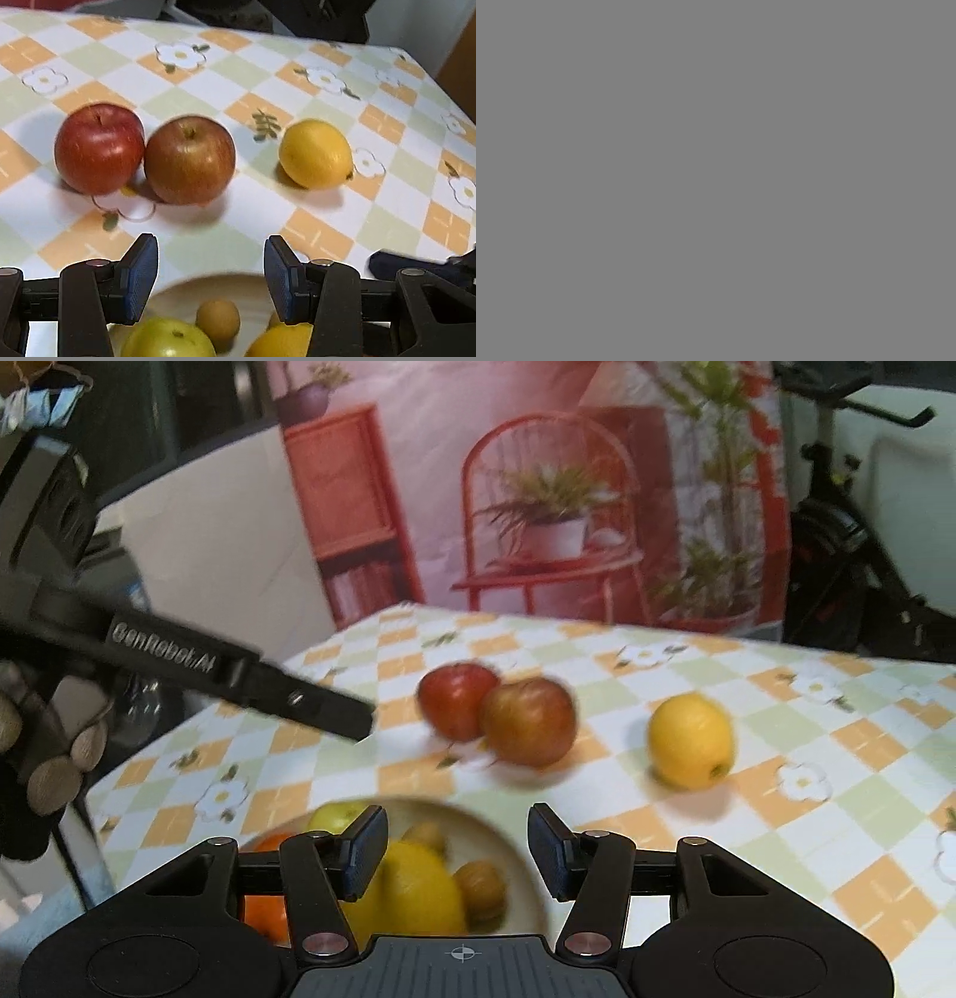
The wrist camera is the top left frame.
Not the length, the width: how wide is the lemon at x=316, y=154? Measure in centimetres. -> 6.1 cm, roughly.
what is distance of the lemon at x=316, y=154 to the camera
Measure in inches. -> It's 12.6 in away.
